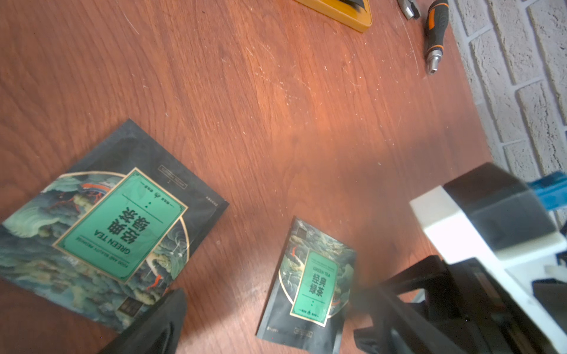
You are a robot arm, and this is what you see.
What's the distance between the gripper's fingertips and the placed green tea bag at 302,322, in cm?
About 9.6cm.
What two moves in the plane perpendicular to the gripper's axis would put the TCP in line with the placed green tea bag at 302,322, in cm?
1.9cm right; 8.6cm down.
